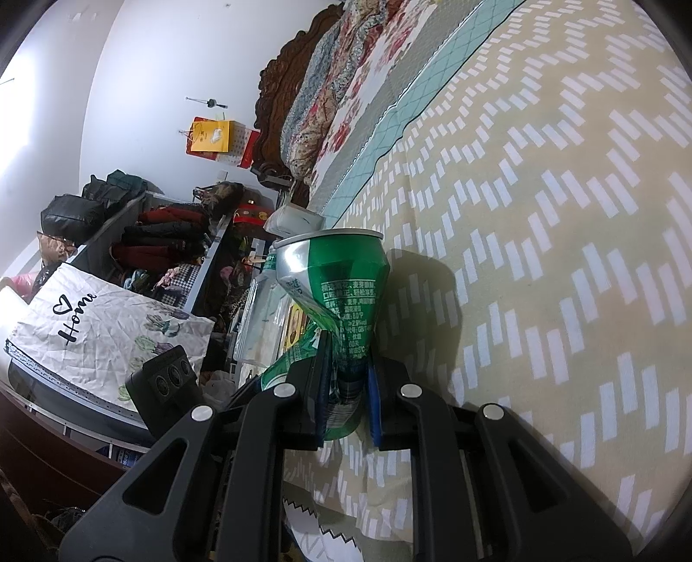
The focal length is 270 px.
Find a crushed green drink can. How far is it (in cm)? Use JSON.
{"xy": [335, 272], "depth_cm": 9.9}
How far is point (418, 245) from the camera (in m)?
0.140
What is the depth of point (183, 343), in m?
1.070
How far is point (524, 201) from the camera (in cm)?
8.1
